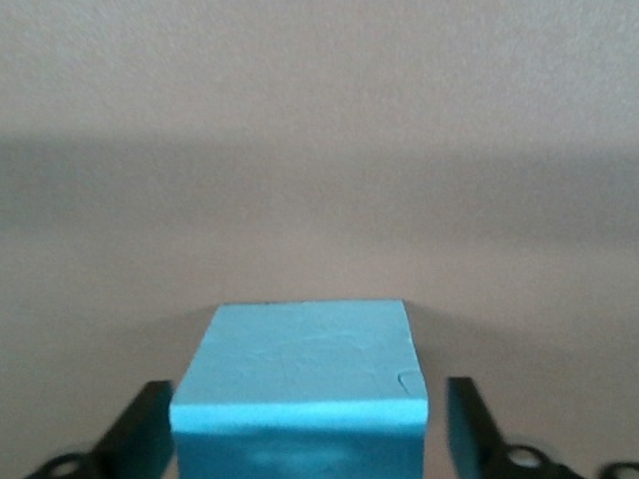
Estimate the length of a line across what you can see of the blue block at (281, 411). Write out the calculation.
Real size: about 6.0 cm
Endpoints: (171, 411), (428, 411)
Size in the image = 428 - 171 = 257 px
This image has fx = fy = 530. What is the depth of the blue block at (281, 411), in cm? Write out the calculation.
Distance = focal length * real size / size in the image = 530 * 6.0 / 257 = 12.4 cm
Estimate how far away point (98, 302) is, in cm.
17.9
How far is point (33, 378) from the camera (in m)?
0.184
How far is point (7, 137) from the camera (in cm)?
16.7
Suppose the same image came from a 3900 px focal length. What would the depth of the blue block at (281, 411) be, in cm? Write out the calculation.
Distance = focal length * real size / size in the image = 3900 * 6.0 / 257 = 91.1 cm
